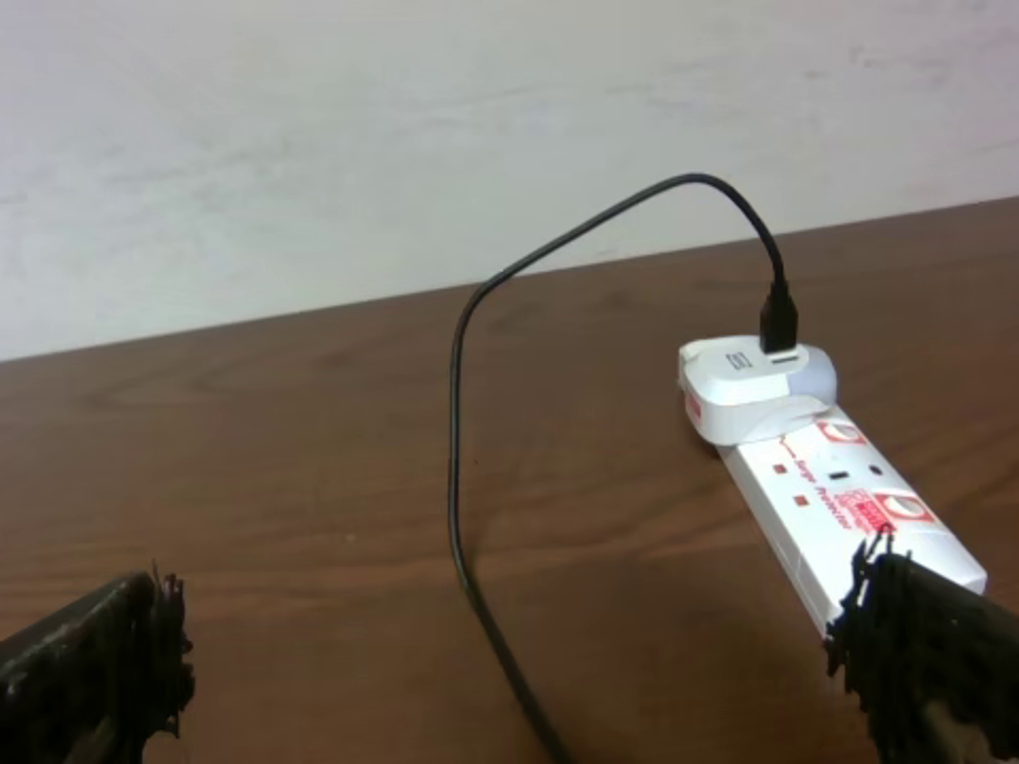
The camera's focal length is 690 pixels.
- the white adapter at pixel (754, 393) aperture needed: 7.6cm
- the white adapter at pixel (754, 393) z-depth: 34.1cm
